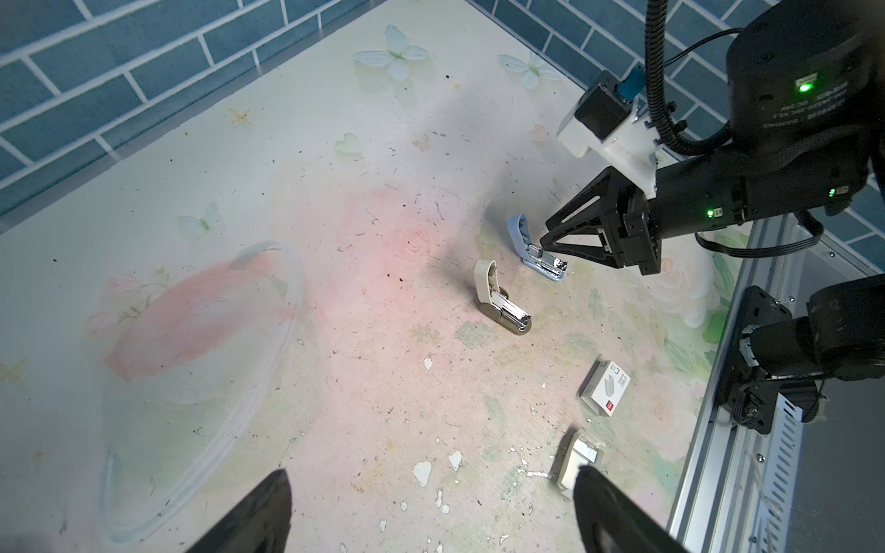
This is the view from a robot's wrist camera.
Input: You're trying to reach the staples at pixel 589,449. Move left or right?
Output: Right
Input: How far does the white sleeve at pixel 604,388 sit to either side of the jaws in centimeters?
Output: 20.3 cm to the right
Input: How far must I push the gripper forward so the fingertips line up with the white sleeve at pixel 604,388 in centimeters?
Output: 21.1 cm
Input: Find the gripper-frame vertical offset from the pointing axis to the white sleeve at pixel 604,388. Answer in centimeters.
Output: 15.4 cm down
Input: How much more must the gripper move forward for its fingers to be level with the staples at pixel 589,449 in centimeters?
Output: 17.6 cm
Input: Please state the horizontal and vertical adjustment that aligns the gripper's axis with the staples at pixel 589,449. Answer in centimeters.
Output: 18.0 cm to the right; 20.4 cm down
